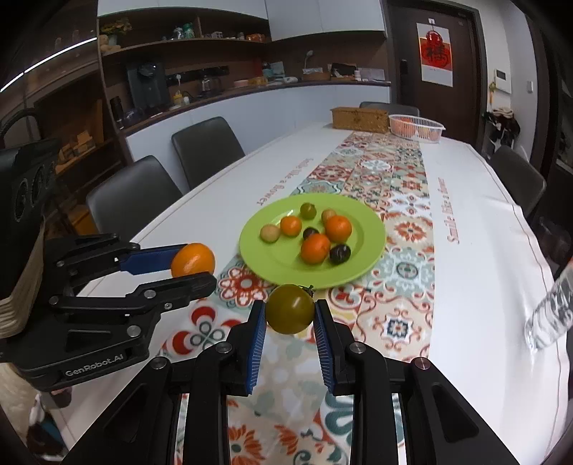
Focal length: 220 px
Operator: I'd like the distance from the camera to the surface at [186, 187].
Robot: 1034 millimetres
Operator: If I'm looking through this camera, how far away is the surface at [445, 278]?
Robot: 246 millimetres
Operator: Check if the surface at [213, 319] is closer to camera than the surface at [228, 378]. Yes or no?
Robot: No
